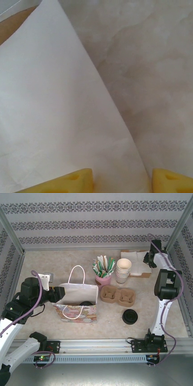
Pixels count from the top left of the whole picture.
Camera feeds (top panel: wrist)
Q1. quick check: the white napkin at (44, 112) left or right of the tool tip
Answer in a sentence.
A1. The lateral correction needed for the white napkin at (44, 112) is to the left.

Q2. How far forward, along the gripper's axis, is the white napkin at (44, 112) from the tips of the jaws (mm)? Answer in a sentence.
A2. Along the tool axis, the white napkin at (44, 112) sits beyond the tool tip by 51 millimeters.

